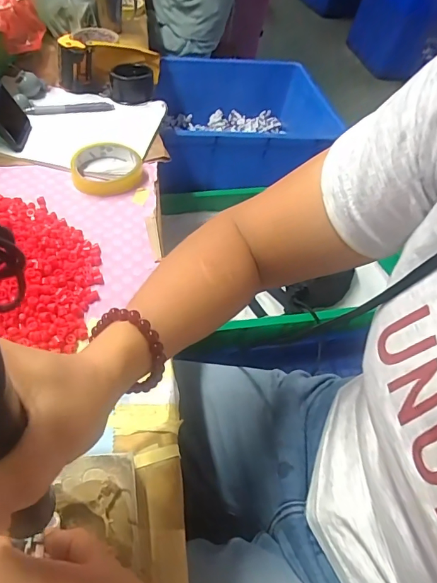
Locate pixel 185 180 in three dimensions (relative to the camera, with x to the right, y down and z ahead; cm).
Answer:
(-9.4, -27.1, 102.2)

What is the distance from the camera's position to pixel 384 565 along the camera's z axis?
32.0cm

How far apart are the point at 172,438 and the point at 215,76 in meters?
1.296

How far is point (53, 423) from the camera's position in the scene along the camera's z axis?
156 mm

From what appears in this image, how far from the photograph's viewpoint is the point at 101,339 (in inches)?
9.25

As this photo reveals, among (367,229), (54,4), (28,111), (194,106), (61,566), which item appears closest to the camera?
(61,566)

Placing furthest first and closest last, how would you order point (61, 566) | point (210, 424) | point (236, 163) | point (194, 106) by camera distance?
point (194, 106)
point (236, 163)
point (210, 424)
point (61, 566)

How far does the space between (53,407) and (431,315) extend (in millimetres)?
193

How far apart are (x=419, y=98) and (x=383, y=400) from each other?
165mm

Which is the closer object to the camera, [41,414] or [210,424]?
[41,414]

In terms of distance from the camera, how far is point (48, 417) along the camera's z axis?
0.515ft

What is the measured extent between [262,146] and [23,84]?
59.2cm

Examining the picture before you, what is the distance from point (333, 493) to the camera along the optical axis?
0.350 m

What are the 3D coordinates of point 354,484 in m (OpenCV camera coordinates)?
(0.101, 0.151, 0.355)

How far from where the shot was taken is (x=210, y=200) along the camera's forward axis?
979 millimetres

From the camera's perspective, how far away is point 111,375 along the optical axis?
0.209m

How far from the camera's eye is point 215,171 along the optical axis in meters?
1.050

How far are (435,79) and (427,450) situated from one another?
0.185 m

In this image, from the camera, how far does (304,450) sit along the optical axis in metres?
0.433

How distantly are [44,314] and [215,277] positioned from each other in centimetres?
18.1

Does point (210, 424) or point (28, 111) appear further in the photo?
point (28, 111)

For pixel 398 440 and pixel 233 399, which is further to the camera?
pixel 233 399

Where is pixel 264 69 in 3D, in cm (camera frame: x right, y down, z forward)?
(13.0, -72.2, 139.4)
